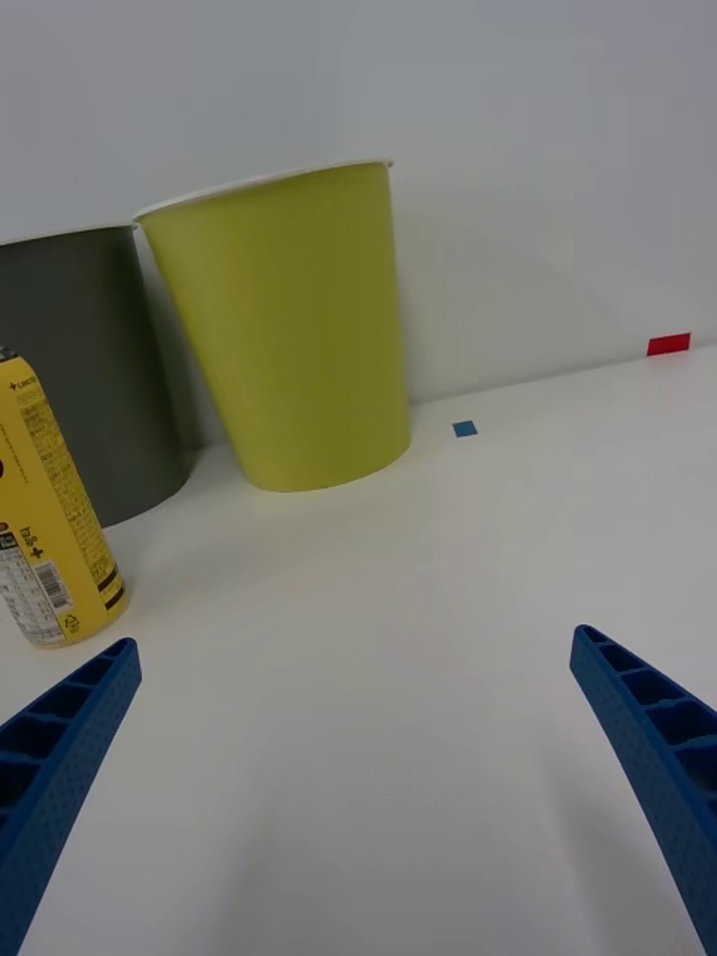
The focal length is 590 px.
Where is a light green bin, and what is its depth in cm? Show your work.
Location: (292, 321)
Endpoints: (260, 182), (340, 484)
Apparent span = √((340 - 260)² + (484 - 182)²) = 312 px
True span ≈ 22.7 cm
Distance = focal length × true span / apparent span = 590 × 22.7 / 312 = 42.9 cm
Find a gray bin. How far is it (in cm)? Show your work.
Location: (90, 368)
Endpoints: (50, 237), (139, 513)
Apparent span = √((139 - 50)² + (513 - 237)²) = 290 px
True span ≈ 22.5 cm
Distance = focal length × true span / apparent span = 590 × 22.5 / 290 = 45.8 cm
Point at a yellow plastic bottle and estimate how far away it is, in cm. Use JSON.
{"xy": [47, 523], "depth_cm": 31.8}
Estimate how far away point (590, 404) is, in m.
0.53
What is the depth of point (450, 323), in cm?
60.9
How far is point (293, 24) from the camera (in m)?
0.49
